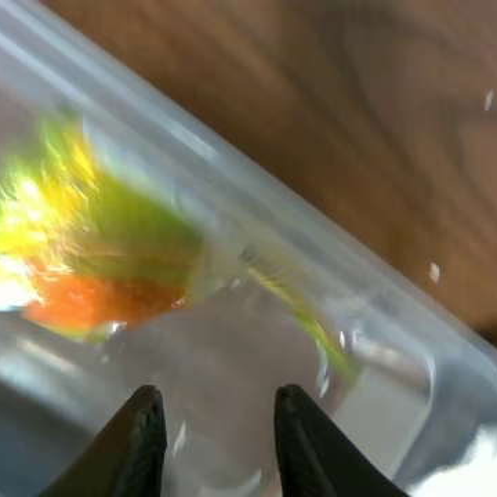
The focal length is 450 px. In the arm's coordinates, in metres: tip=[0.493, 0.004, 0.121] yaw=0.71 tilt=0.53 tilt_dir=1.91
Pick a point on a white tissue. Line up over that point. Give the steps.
White tissue: pixel (489, 475)
Where the gripper would land: (163, 327)
Gap right in the picture ≈ 0.166 m
Gap up in the picture ≈ -0.077 m
Picture right, in the arm's axes = (cos(yaw), sin(yaw)) = (cos(0.71), sin(0.71)) = (0.758, 0.652)
Picture up, in the arm's axes = (-sin(yaw), cos(yaw)) = (-0.652, 0.758)
Move = gap right × picture right + gap up × picture up = 0.166 × (0.758, 0.652) + (-0.077) × (-0.652, 0.758) = (0.176, 0.050) m
Target = tip + move = (0.493, 0.004) + (0.176, 0.050) = (0.669, 0.054) m
Length of the move = √(0.176² + 0.050²) = 0.183 m
Lined up already (within 0.02 m)? 0.183 ≥ 0.02, so no
